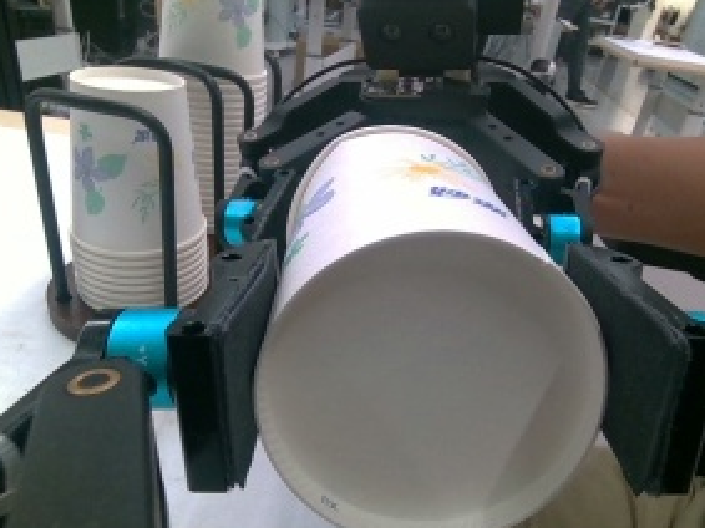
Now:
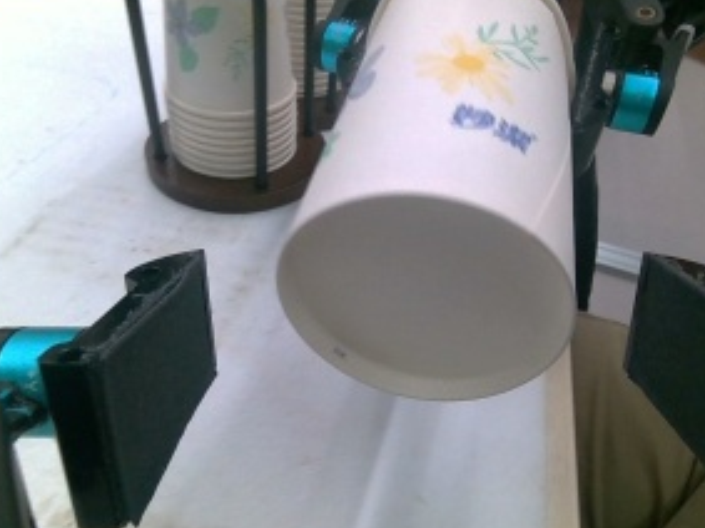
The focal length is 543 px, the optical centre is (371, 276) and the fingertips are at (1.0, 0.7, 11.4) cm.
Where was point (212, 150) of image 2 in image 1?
[119, 289]
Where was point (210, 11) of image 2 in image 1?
[117, 158]
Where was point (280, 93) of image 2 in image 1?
[189, 231]
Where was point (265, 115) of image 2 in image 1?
[174, 253]
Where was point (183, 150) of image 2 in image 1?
[87, 291]
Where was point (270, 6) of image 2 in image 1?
[177, 153]
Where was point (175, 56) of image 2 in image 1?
[81, 200]
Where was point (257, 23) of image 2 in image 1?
[164, 168]
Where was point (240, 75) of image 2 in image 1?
[147, 217]
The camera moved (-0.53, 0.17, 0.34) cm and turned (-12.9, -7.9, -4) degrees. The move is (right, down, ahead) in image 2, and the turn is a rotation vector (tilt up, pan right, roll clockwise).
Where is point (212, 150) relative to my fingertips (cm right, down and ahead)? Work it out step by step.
Match in image 1: (119, 289)
Lens distortion: small
Corrected for the turn = (119, 289) rotated by (12.9, 7.9, 4) degrees = (205, 153)
Disparity in x = 205 - 212 = -7 px, too small to triangulate
Estimated depth: about 28.9 cm
Right of the camera = (x - centre x) * depth / focal length = (212 - 371) * 28.9 / 543 = -8.5 cm
Down from the camera = (y - centre y) * depth / focal length = (150 - 276) * 28.9 / 543 = -6.7 cm
Offset = (right, down, depth) - fingertips = (-8.5, -6.7, 28.9) - (1.0, 0.7, 11.4) = (-9.5, -7.4, 17.5) cm
Between the fingers? no
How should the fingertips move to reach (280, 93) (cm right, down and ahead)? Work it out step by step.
Match in image 1: (189, 231)
Lens distortion: small
Corrected for the turn = (189, 231) rotated by (12.9, 7.9, 4) degrees = (271, 97)
Disparity in x = 271 - 280 = -9 px, too small to triangulate
Estimated depth: about 28.4 cm
Right of the camera = (x - centre x) * depth / focal length = (280 - 371) * 28.4 / 543 = -4.8 cm
Down from the camera = (y - centre y) * depth / focal length = (93 - 276) * 28.4 / 543 = -9.6 cm
Offset = (right, down, depth) - fingertips = (-4.8, -9.6, 28.4) - (1.0, 0.7, 11.4) = (-5.8, -10.3, 17.0) cm
Between the fingers? no
